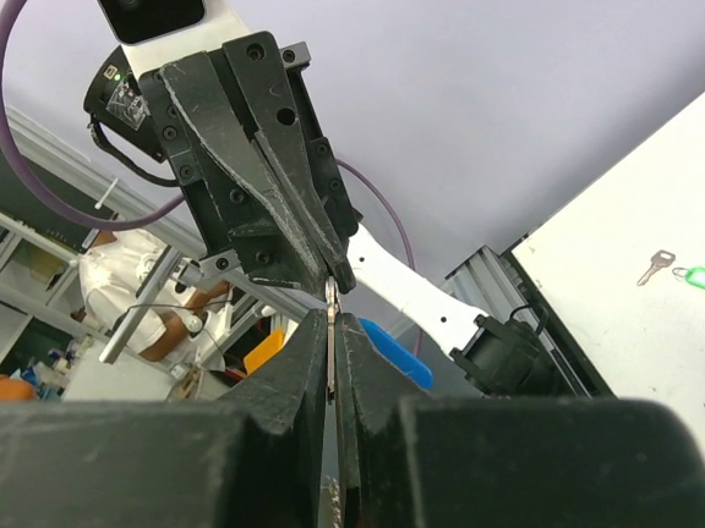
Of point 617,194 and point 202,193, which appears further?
point 617,194

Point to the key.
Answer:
[331,340]

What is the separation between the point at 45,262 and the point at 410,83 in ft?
8.95

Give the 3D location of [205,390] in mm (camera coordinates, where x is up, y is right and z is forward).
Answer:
(-695, -810, 2624)

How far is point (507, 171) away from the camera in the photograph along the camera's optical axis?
0.77 m

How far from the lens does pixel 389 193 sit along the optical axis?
0.77 meters

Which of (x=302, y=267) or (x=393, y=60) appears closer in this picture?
(x=302, y=267)

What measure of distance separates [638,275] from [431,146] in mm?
330

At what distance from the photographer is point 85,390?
2.46 m

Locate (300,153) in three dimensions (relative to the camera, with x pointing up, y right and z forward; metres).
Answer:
(0.043, -0.020, 0.188)

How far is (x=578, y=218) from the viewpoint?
73.2 centimetres

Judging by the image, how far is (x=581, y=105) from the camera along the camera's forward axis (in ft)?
2.37

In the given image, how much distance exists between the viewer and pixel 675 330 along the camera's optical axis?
537 millimetres

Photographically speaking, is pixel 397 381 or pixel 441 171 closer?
pixel 397 381

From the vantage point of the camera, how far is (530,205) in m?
0.81

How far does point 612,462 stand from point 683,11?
84.7 cm

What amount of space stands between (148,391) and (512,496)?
118.71 inches

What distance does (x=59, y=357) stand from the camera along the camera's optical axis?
2.72 m
